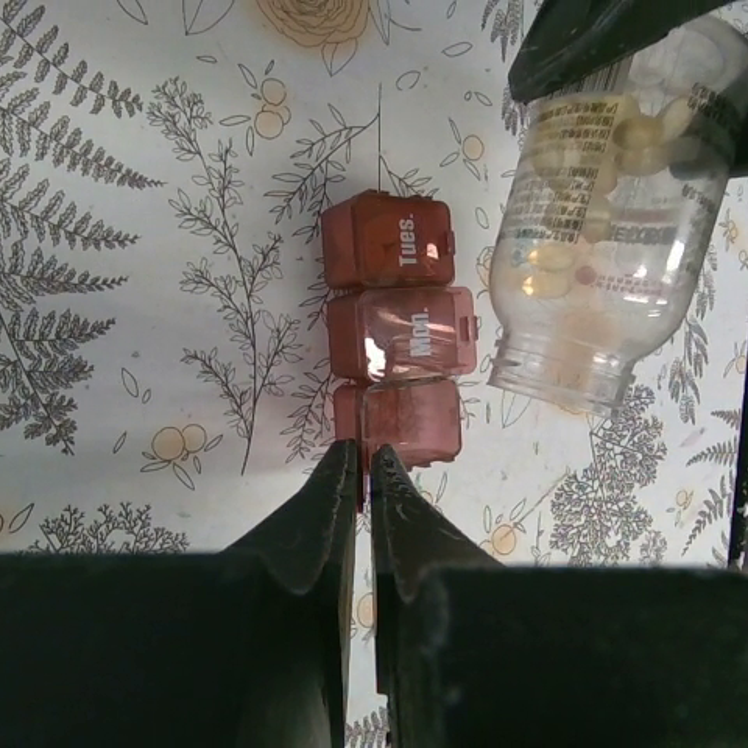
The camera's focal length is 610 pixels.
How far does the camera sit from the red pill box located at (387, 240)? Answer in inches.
Approximately 7.0in

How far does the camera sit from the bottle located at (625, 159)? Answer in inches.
Approximately 5.3in

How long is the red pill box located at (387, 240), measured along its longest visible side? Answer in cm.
Approximately 4.1cm

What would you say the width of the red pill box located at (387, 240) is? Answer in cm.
Approximately 2.7cm

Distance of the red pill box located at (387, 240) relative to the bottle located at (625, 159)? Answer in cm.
Approximately 6.7cm

